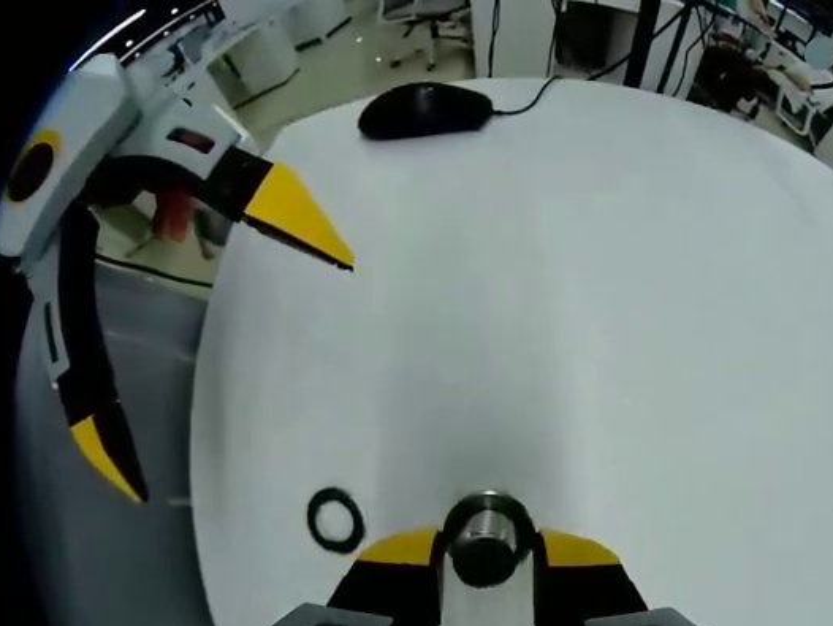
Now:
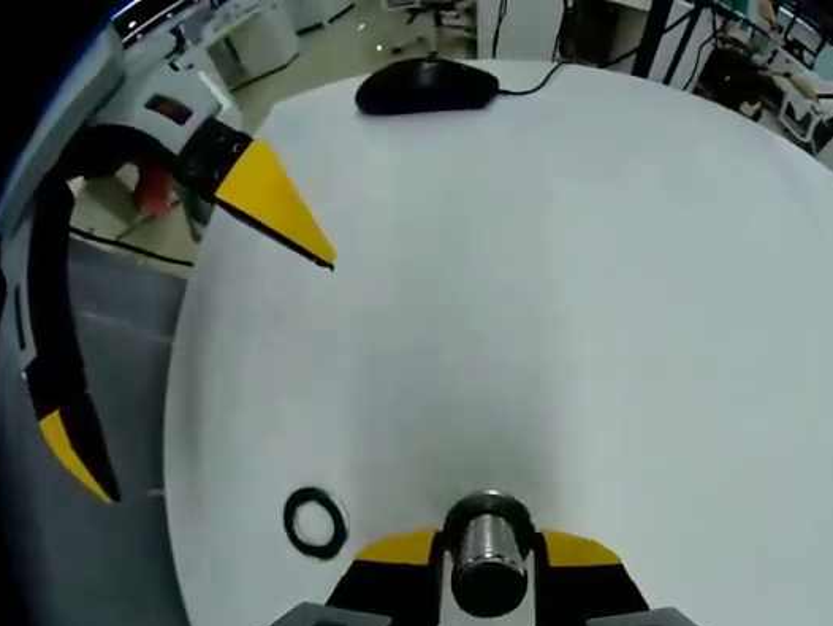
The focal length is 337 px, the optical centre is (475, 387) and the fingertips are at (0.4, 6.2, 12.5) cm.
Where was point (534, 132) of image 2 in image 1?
[528, 148]
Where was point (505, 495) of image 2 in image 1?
[504, 494]
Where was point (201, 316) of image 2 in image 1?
[224, 329]
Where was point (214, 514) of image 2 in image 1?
[239, 515]
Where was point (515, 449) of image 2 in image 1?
[516, 451]
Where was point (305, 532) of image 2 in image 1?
[327, 529]
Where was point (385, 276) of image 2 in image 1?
[394, 289]
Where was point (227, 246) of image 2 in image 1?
[245, 263]
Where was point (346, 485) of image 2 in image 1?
[364, 485]
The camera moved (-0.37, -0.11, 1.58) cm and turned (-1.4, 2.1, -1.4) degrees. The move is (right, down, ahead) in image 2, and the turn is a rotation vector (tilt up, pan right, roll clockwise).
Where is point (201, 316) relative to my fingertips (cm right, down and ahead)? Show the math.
Same point in image 1: (224, 329)
Lens distortion: too large to triangulate
Depth by eye ~ 16.3 cm
Right of the camera ~ -18.0 cm
Down from the camera ~ -4.7 cm
Offset = (right, down, depth) - fingertips = (-18.0, -4.7, 16.3) - (0.4, 6.2, 12.5) = (-18.4, -10.9, 3.8) cm
If I closed now, would that point be between the fingertips? no
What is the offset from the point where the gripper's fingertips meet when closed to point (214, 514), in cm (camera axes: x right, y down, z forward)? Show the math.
Same point in image 1: (239, 515)
Lens distortion: too large to triangulate
Depth by eye ~ 13.8 cm
Right of the camera ~ -14.8 cm
Down from the camera ~ 7.2 cm
Offset = (right, down, depth) - fingertips = (-14.8, 7.2, 13.8) - (0.4, 6.2, 12.5) = (-15.2, 1.0, 1.3) cm
If I closed now, would that point be between the fingertips? no
